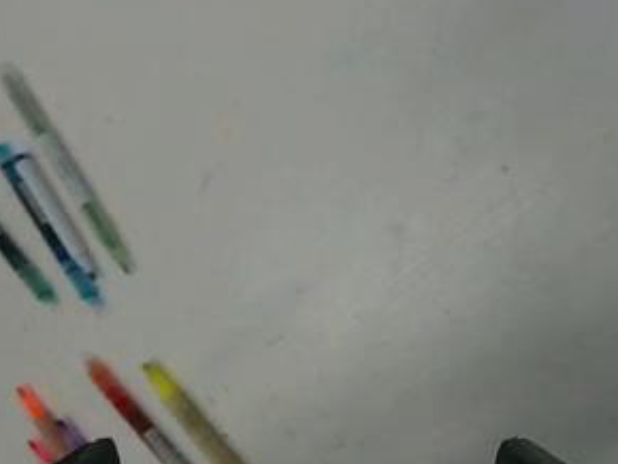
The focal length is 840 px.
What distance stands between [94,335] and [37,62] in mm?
158

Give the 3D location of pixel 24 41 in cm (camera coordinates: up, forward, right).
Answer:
(10.5, 46.4, -15.6)

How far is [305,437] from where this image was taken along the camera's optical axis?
411 mm

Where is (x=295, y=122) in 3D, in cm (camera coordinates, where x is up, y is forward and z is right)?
(4.8, 37.0, -0.6)

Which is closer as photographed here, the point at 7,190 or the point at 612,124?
the point at 612,124

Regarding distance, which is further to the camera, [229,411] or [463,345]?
[229,411]

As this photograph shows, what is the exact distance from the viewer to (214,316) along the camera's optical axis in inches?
16.89

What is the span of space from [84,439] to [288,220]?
23.5cm

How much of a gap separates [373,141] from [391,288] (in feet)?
0.208

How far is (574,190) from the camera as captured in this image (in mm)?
304

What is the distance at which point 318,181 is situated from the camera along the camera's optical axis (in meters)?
0.370

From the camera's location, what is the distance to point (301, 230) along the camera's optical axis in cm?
38.2

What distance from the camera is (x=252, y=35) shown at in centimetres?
37.3

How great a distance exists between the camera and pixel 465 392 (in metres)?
0.351

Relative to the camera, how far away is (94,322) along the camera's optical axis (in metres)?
0.488

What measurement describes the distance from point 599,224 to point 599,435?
3.30 inches

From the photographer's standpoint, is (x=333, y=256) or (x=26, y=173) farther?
(x=26, y=173)

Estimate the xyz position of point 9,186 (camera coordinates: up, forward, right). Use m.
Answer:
(0.027, 0.505, -0.180)

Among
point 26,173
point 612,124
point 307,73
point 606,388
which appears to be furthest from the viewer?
point 26,173

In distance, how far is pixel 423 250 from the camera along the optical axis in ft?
1.137

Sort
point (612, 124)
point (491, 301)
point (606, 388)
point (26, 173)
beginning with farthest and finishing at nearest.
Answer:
point (26, 173), point (491, 301), point (606, 388), point (612, 124)

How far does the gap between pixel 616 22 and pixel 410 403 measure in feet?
0.591

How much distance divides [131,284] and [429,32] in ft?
0.741
